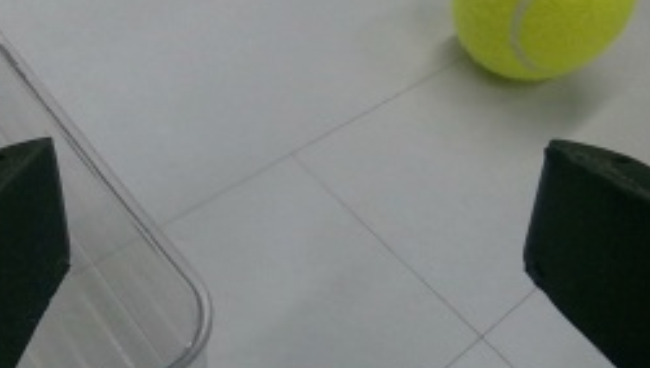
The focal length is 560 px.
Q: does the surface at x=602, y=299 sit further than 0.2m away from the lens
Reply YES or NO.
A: NO
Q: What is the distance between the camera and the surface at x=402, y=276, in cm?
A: Approx. 18.5cm
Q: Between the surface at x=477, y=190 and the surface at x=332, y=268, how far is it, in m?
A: Approx. 0.065m
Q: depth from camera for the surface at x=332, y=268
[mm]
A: Approx. 183mm
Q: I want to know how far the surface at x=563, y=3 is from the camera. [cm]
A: Approx. 21.1cm
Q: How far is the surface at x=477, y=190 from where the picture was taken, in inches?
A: Approx. 8.4in
